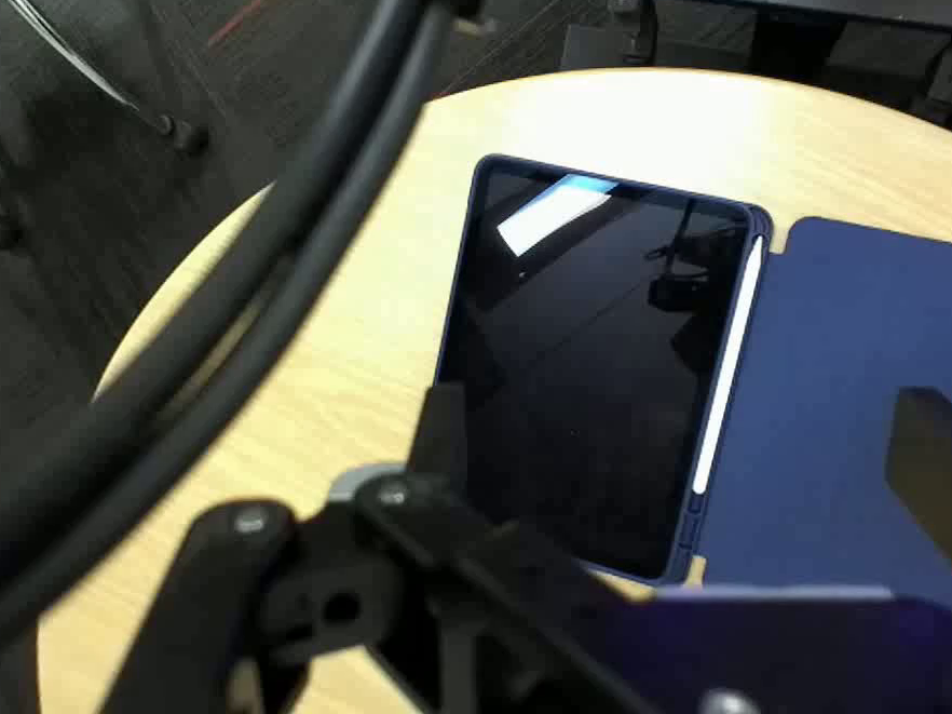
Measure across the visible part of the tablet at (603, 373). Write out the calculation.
True size ~ 19.1 cm
Edge pixels: (443, 340), (729, 399)
Size in pixels = sqrt((729 - 443)**2 + (399 - 340)**2) = 292 px
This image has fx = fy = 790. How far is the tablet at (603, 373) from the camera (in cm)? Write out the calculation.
Depth = focal length * true size / size in pixels = 790 * 19.1 / 292 = 51.7 cm
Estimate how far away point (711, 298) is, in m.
0.49
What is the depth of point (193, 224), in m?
1.42
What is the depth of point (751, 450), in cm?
50.0
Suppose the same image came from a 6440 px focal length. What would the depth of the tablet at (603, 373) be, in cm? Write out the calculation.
Depth = focal length * true size / size in pixels = 6440 * 19.1 / 292 = 421.2 cm
